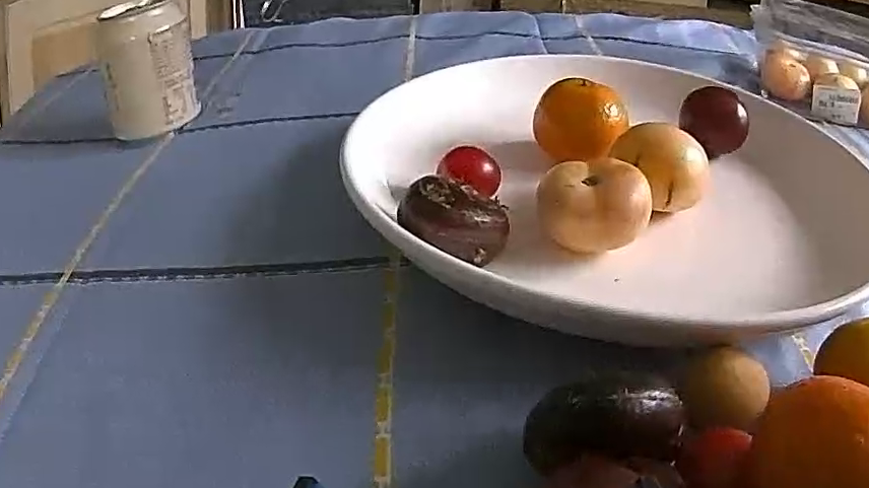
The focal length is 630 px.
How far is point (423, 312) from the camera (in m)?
0.23
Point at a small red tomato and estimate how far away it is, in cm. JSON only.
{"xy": [467, 163], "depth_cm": 25.5}
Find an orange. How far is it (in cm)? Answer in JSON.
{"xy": [580, 118], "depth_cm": 27.7}
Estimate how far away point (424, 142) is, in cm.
30.0
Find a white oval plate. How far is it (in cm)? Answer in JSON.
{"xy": [794, 232], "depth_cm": 26.5}
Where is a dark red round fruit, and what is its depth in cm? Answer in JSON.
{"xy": [710, 114], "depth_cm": 30.0}
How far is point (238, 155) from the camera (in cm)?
32.7
